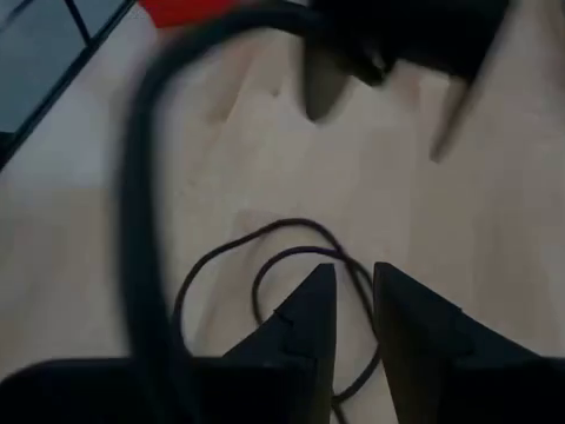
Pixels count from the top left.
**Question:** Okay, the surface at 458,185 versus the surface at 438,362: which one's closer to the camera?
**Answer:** the surface at 438,362

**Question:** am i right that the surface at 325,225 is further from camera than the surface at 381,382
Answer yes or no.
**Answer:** yes

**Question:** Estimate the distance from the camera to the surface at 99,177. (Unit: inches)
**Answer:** 13.7 in

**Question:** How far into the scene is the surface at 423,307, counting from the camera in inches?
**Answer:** 2.9 in

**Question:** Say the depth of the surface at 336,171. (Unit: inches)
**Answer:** 11.8 in

